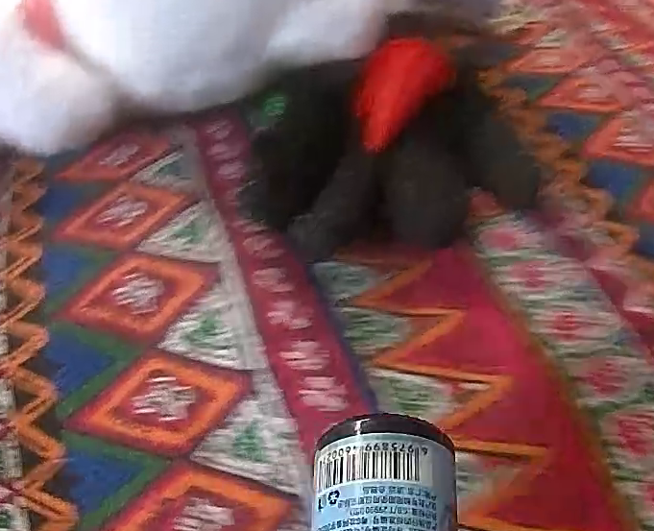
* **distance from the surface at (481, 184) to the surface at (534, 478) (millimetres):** 107
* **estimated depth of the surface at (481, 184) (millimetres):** 206
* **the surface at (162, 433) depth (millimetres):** 149
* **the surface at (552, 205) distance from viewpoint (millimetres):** 201
